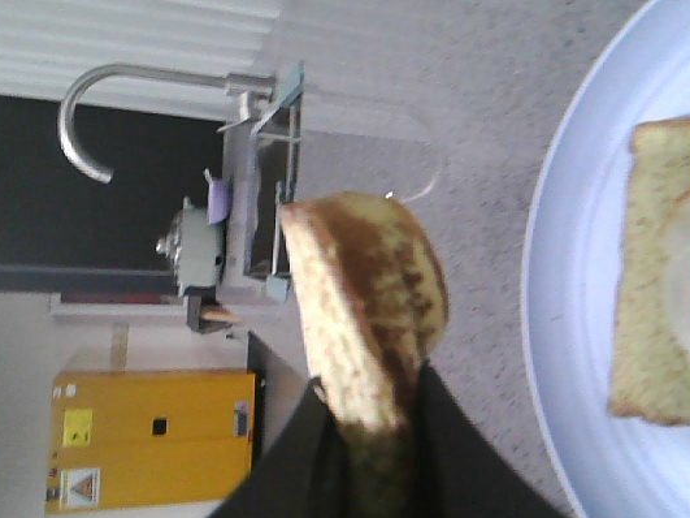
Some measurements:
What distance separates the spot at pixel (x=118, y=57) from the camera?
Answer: Around 1391 mm.
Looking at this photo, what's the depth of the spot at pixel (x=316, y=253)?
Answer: Around 107 mm.
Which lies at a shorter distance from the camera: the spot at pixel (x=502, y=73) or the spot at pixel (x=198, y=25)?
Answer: The spot at pixel (x=502, y=73).
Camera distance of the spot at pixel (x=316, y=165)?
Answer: Around 845 mm.
